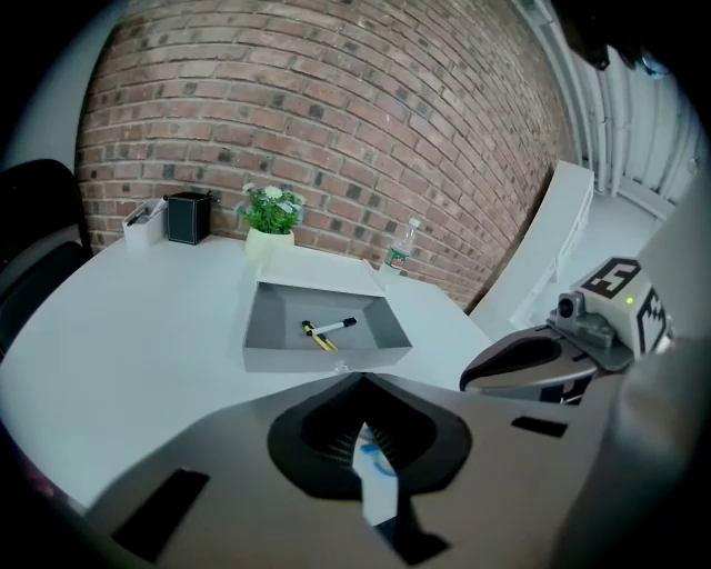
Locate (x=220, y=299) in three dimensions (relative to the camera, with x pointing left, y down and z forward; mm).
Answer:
(242, 20, 246)

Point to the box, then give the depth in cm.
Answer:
(321, 358), 19.4 cm

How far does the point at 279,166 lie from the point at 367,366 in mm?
520

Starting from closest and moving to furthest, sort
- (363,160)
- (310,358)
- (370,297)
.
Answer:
(310,358) < (370,297) < (363,160)

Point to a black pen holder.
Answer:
[189,218]

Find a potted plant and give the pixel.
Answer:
[271, 210]

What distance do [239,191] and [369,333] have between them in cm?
50.2

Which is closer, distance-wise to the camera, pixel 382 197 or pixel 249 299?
pixel 249 299

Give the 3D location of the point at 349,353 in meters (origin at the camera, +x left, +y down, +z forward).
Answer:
(0.012, 0.084, 0.205)

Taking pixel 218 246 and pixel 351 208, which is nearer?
pixel 218 246

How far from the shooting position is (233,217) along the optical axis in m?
0.400

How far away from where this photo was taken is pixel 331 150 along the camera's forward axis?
1.263 ft

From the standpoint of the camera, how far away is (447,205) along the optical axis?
599 millimetres

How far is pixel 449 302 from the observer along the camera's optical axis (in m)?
0.679

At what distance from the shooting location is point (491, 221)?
28.75 inches

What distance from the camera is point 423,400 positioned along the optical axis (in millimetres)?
62

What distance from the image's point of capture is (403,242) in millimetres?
505

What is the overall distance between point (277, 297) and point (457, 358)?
43.5cm

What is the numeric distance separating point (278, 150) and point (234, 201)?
0.184 meters

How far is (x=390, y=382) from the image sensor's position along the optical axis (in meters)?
0.089
